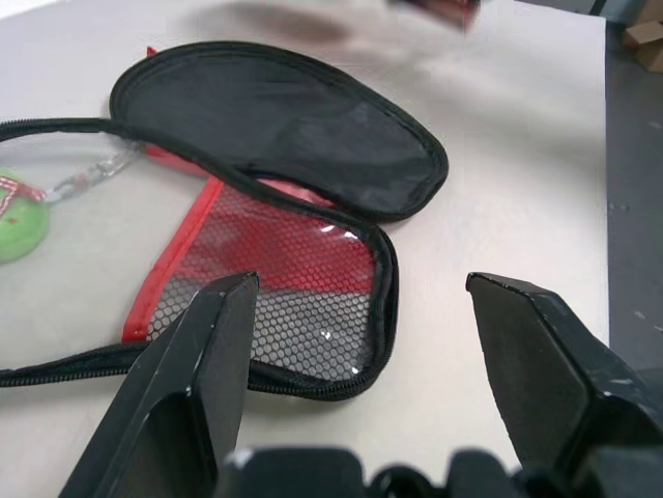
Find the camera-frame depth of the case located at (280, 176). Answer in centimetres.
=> 25.2 centimetres
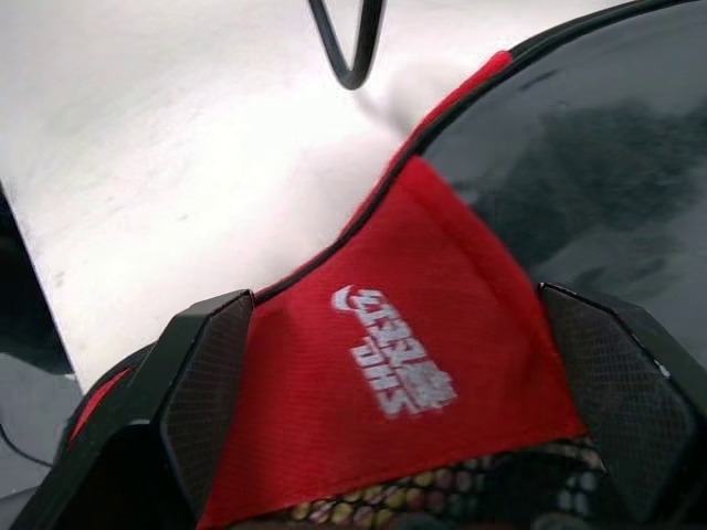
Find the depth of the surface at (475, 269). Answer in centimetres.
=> 10.5 centimetres
